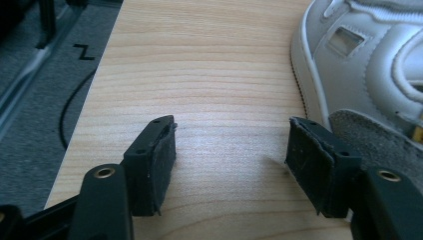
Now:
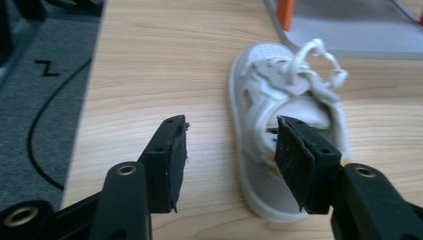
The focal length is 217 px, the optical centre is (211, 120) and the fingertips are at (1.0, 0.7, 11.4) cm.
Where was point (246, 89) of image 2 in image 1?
[339, 28]
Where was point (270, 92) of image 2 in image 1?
[401, 17]
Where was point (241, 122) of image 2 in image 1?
[327, 78]
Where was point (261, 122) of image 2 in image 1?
[390, 63]
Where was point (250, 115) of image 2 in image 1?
[354, 59]
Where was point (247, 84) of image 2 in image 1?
[340, 22]
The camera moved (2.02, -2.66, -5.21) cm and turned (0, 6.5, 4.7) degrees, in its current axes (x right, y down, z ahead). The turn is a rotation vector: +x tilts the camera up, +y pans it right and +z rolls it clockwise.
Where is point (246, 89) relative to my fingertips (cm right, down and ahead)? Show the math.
In image 1: (339, 28)
Lens distortion: small
Corrected for the turn = (339, 28) rotated by (0, -6.5, -4.7) degrees = (300, 24)
Disparity in y = 24 − 89 = -65 px
Pixels from centre = 24 − 120 = -96 px
Depth = (focal length × move down − pixels from centre × move ahead) ÷ disparity = (217 × (-2.66) − (-96) × (-5.21)) ÷ (-65) = (-577.22 − 500.16) ÷ (-65) = -1077.38 ÷ (-65) = 16.6 cm
Right of the camera = (x − centre x) × depth ÷ focal length = (246 − 211) × 16.6 ÷ 217 = 2.7 cm
Down from the camera = (y − centre y) × depth ÷ focal length = (89 − 120) × 16.6 ÷ 217 = -2.4 cm
From the fingertips = (right, down, depth) − fingertips = (2.7, -2.4, 16.6) − (1.0, 0.7, 11.4) = (1.7, -3.1, 5.2) cm
Between the fingers? no
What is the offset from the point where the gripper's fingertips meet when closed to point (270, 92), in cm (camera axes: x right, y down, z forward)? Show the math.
In image 1: (401, 17)
Lens distortion: small
Corrected for the turn = (401, 17) rotated by (0, -6.5, -4.7) degrees = (353, 13)
Disparity in x = 353 − 270 = 83 px
Pixels from centre = 353 − 211 = 142 px
Depth = (focal length × move right − pixels from centre × move ahead) ÷ disparity = (217 × 2.02 − 142 × (-5.21)) ÷ 83 = (438.34 − (-739.82)) ÷ 83 = 1178.16 ÷ 83 = 14.2 cm
Right of the camera = (x − centre x) × depth ÷ focal length = (270 − 211) × 14.2 ÷ 217 = 3.9 cm
Down from the camera = (y − centre y) × depth ÷ focal length = (92 − 120) × 14.2 ÷ 217 = -1.8 cm
From the fingertips = (right, down, depth) − fingertips = (3.9, -1.8, 14.2) − (1.0, 0.7, 11.4) = (2.9, -2.5, 2.8) cm
Between the fingers? no
